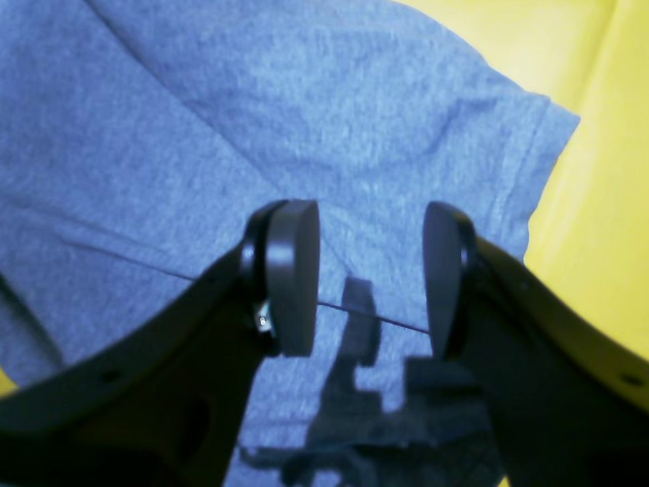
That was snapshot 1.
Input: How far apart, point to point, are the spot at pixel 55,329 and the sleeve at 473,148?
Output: 24.5 centimetres
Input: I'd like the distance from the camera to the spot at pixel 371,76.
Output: 19.2 centimetres
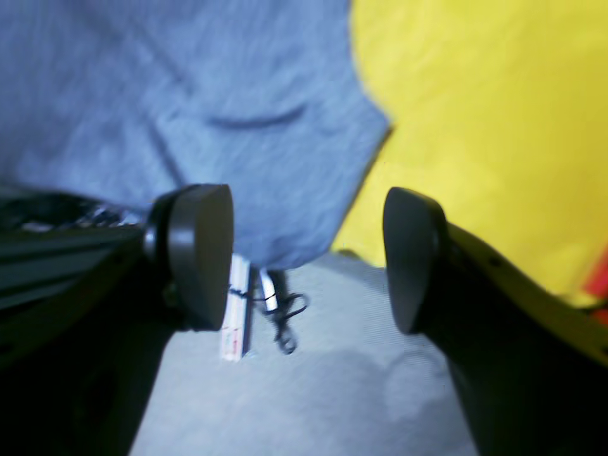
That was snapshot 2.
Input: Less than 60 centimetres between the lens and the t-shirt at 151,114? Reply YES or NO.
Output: YES
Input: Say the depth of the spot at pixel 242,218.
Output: 25.3 centimetres
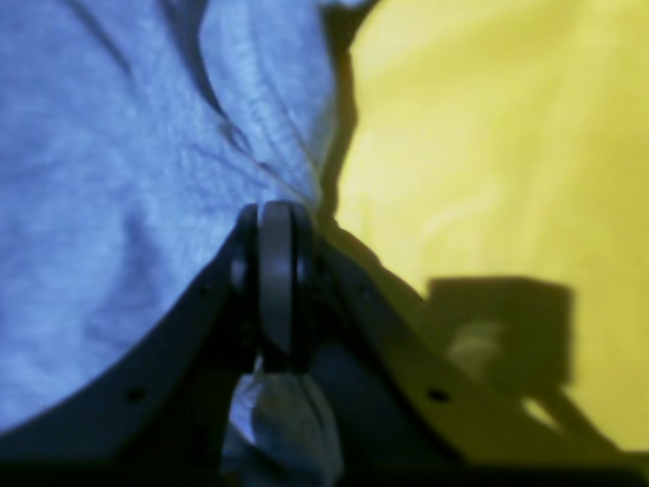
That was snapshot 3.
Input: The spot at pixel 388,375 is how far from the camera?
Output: 6.5 centimetres
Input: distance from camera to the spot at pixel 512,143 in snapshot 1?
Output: 18.2 centimetres
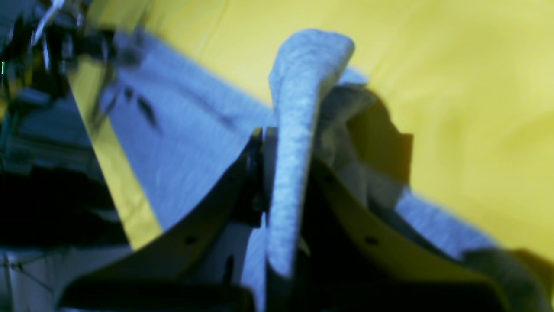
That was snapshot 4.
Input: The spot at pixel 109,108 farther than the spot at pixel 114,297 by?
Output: 36.5 centimetres
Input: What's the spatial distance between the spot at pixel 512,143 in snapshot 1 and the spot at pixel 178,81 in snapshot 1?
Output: 19.3 centimetres
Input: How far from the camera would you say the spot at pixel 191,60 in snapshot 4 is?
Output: 29.8 centimetres
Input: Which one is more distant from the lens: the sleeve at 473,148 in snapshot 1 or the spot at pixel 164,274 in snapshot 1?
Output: the spot at pixel 164,274 in snapshot 1
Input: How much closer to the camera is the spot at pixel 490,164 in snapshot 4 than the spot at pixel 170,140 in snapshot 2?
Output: 12.5 centimetres
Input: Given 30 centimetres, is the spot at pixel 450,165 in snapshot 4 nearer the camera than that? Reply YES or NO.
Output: YES
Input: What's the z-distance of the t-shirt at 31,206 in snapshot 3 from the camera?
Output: 15.9 centimetres
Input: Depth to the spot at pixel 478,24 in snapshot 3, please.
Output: 13.2 centimetres
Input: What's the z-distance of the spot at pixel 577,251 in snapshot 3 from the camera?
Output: 13.3 centimetres
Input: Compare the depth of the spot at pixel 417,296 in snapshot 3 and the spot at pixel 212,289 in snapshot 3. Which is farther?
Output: the spot at pixel 417,296 in snapshot 3
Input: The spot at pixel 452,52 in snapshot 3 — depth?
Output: 13.3 centimetres
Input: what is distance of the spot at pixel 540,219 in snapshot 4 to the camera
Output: 11.8 centimetres
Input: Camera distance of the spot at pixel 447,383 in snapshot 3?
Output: 6.4 centimetres
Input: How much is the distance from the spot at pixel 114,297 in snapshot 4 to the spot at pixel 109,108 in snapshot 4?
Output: 46.0 centimetres
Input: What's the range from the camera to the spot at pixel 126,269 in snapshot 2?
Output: 7.5 centimetres
